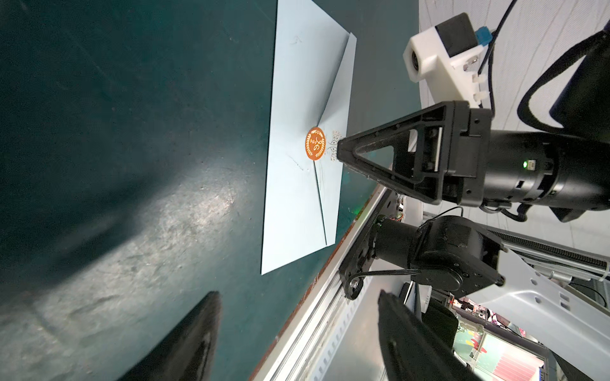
<question>In the direction the fingers point, how far is the envelope at (x=314, y=45) ahead of the jaws?</question>
<answer>16 centimetres</answer>
<question>In gripper-forward terms, how far away is the round orange seal at (x=316, y=140) from the tips?</question>
<answer>15 centimetres</answer>
<question>The gripper must shift which way to line up with the envelope at (x=314, y=45), left or right?</question>
<answer>right</answer>
<question>To aim at the round orange seal at (x=316, y=140), where should the TCP go, across and up or down?</question>
<answer>right 1 centimetre, then up 3 centimetres</answer>
